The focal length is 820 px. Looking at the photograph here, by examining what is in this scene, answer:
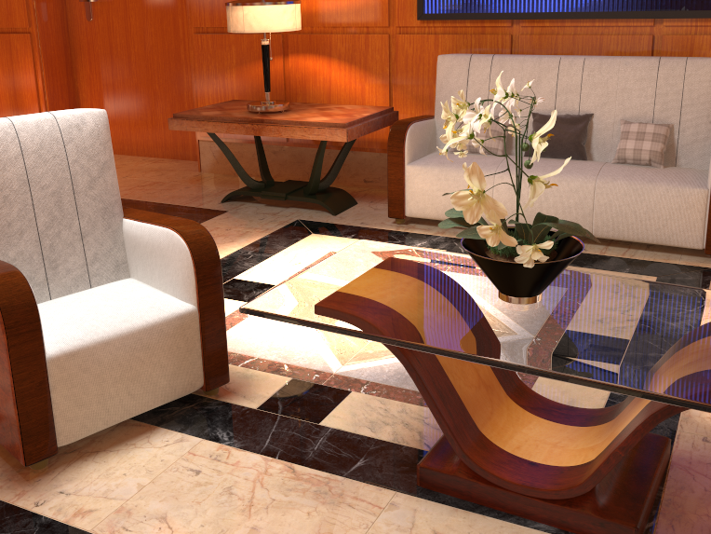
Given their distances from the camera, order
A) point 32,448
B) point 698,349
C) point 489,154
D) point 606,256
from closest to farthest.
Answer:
point 698,349 → point 32,448 → point 606,256 → point 489,154

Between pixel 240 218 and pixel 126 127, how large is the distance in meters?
2.42

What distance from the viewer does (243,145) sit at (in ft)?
19.8

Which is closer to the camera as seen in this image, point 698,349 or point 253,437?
point 698,349

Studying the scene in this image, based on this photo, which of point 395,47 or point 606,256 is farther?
point 395,47

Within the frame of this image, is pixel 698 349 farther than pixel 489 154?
No

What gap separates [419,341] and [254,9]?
125 inches

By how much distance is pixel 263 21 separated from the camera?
4.71 m

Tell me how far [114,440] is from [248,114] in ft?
9.26

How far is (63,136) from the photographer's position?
2.73 m

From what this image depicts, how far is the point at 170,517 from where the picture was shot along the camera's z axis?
224 centimetres

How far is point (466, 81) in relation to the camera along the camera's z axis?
480 cm

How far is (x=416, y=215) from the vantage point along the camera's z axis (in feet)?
15.5

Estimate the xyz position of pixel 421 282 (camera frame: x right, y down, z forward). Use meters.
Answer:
(0.20, 0.05, 2.48)

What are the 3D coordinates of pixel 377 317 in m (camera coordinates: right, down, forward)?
(0.06, 0.13, 2.24)

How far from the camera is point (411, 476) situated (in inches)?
94.5

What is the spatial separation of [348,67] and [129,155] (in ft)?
8.10

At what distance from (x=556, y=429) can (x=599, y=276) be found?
47 cm

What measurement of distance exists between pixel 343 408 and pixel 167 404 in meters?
0.60

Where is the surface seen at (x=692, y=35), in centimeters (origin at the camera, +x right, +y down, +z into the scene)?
(183, -125, 445)

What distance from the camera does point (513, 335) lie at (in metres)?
2.11

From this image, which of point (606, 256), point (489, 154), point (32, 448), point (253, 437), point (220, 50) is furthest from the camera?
point (220, 50)

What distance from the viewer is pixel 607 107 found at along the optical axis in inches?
176
